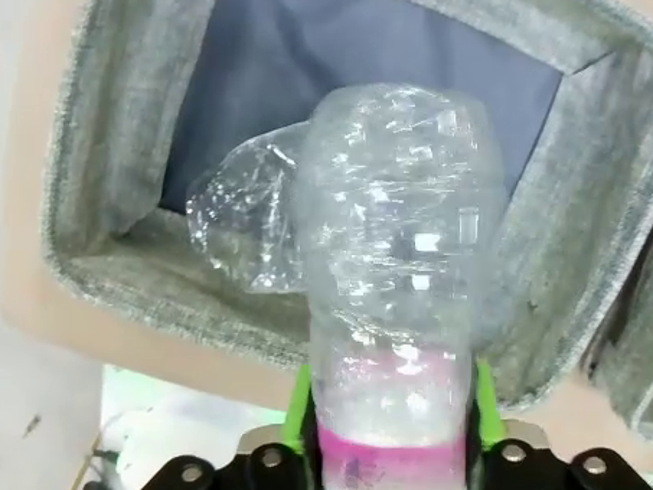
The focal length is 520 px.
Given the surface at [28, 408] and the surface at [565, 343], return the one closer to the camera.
surface at [565, 343]
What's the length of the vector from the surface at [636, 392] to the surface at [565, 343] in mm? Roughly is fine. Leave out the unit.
80
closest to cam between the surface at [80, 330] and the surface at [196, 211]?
surface at [196, 211]
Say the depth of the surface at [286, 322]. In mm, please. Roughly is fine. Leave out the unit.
289
